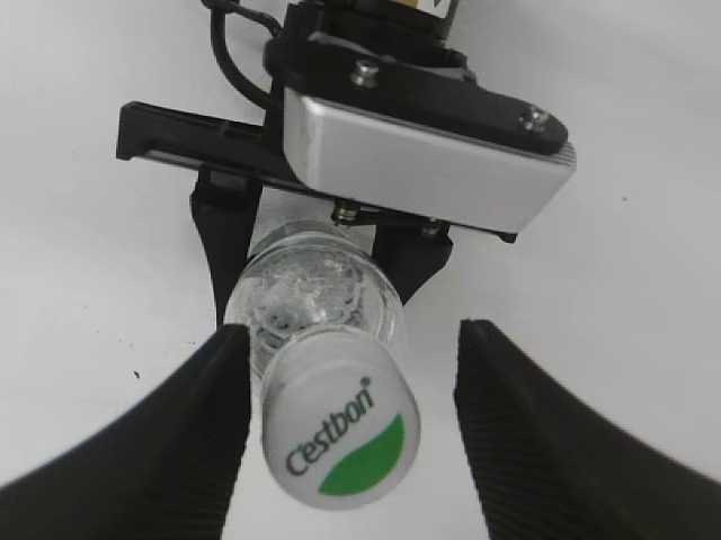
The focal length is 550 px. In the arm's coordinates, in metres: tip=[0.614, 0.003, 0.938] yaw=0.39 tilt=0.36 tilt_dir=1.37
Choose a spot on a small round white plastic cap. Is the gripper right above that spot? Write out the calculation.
Small round white plastic cap: at (341, 421)
Where the gripper would land: (357, 365)
Offset right in the picture ≈ -0.005 m
Offset up in the picture ≈ -0.008 m
Picture right, in the arm's axes = (cos(yaw), sin(yaw)) = (cos(0.39), sin(0.39)) = (0.925, 0.380)
Picture up, in the arm's axes = (-sin(yaw), cos(yaw)) = (-0.380, 0.925)
Move = offset right · picture right + offset up · picture up = -0.005 · (0.925, 0.380) + (-0.008) · (-0.380, 0.925) = (-0.002, -0.009) m
New position = tip + move = (0.614, 0.003) + (-0.002, -0.009) = (0.612, -0.006) m
Length of the move = √((-0.002)² + (-0.009)²) = 0.009 m
Lined up (within 0.02 m)? 0.009 < 0.02, so yes
